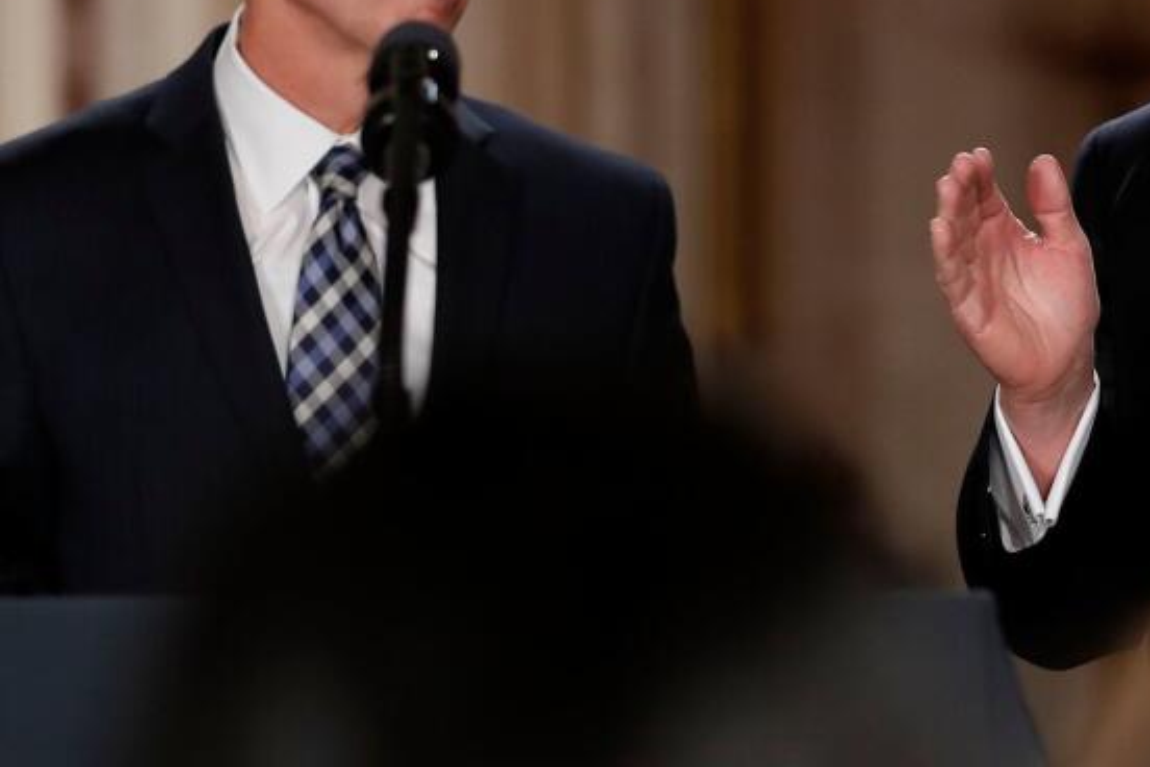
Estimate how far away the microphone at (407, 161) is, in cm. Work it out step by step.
Edges: (415, 20), (389, 427)
Actual span parallel to the image plane ~ 32.1 cm
Apparent span = sqrt((415 - 389)**2 + (427 - 20)**2) = 408 px
Focal length ~ 5470 px
Distance = focal length * actual span / apparent span = 5470 * 32.1 / 408 = 430.4 cm
